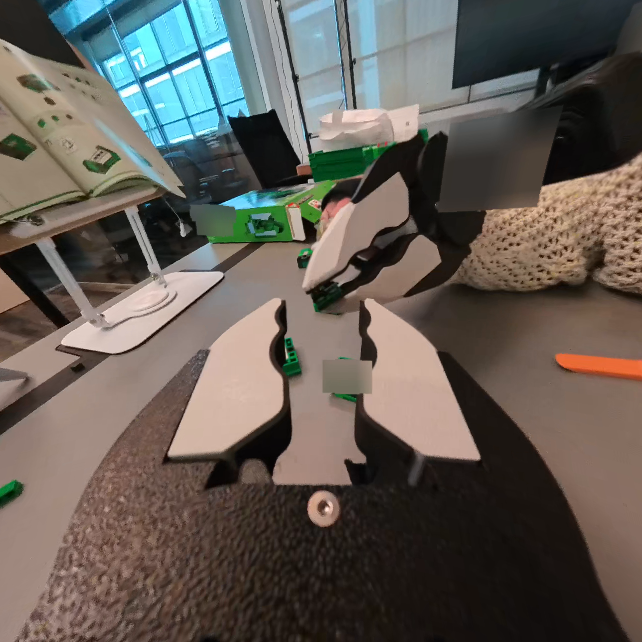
Input: Along the viewing direction, how far away is pixel x=141, y=449? Tell me briefly.
Output: The z-distance from the camera to pixel x=141, y=449 is 6 centimetres.
Input: What is the depth value of pixel x=430, y=255? Tell me briefly.
Output: Pixel x=430, y=255 has a depth from the camera of 18 centimetres.
Input: Is pixel x=107, y=265 or pixel x=580, y=4 the nearer one? Tell me briefly.
Output: Between pixel x=580, y=4 and pixel x=107, y=265, the nearer to the camera turns out to be pixel x=580, y=4.
Input: distance pixel x=141, y=449 and pixel x=529, y=49
Tell me briefly.
Output: The estimated distance from pixel x=529, y=49 to pixel x=141, y=449 is 318 centimetres.
Input: Which is nearer in depth, pixel x=529, y=49 or pixel x=421, y=114? Tell me briefly.
Output: Comparing pixel x=529, y=49 with pixel x=421, y=114, the nearer to the camera is pixel x=529, y=49.
Input: Estimate the camera's range to pixel x=570, y=82. Tell me briefly.
Output: The depth of pixel x=570, y=82 is 12 centimetres.
Input: What is the direct line distance between pixel x=421, y=114 and pixel x=580, y=4? Tell me briefly.
Output: The distance of pixel x=421, y=114 from pixel x=580, y=4 is about 186 centimetres.
